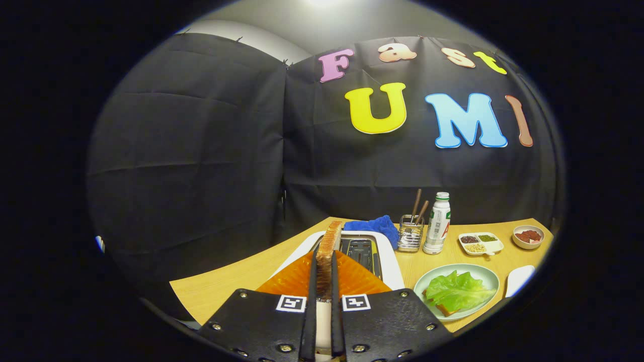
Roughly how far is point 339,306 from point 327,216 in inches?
32.66

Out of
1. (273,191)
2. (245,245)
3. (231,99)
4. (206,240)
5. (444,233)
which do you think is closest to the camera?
(444,233)

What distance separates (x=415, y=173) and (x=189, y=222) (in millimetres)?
996

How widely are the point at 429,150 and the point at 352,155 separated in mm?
359

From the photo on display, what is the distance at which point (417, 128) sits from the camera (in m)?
0.593

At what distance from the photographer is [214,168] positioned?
2.024 ft

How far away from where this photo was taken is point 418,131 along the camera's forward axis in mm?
592

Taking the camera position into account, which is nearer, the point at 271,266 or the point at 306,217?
the point at 271,266

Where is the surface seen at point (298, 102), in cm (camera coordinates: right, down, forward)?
(-18.4, -61.6, 90.0)

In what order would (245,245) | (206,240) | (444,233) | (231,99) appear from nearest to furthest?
1. (444,233)
2. (206,240)
3. (231,99)
4. (245,245)

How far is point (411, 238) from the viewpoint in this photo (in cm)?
42.0

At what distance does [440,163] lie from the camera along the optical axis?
556mm

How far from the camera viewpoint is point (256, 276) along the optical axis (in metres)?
0.321

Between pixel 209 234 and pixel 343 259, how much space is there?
2.464 ft

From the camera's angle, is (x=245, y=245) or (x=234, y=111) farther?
(x=245, y=245)

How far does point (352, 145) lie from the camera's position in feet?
2.511

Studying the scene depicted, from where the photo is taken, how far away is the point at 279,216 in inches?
39.87

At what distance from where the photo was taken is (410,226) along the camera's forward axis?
42.5 cm

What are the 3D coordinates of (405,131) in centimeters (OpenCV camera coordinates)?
(34.2, -28.0, 62.5)

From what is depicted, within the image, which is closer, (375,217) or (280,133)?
(375,217)

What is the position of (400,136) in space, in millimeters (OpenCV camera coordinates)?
(319, -256, 642)

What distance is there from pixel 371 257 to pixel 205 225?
73.5 centimetres

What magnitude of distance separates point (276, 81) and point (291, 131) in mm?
461
